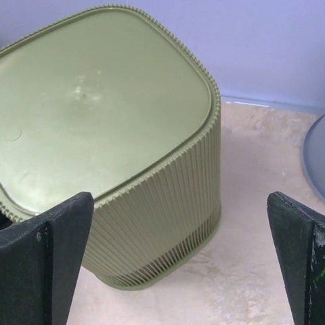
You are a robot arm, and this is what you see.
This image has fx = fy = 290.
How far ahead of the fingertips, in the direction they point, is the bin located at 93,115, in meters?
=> 0.102 m more.
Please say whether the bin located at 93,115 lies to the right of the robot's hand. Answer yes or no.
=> No
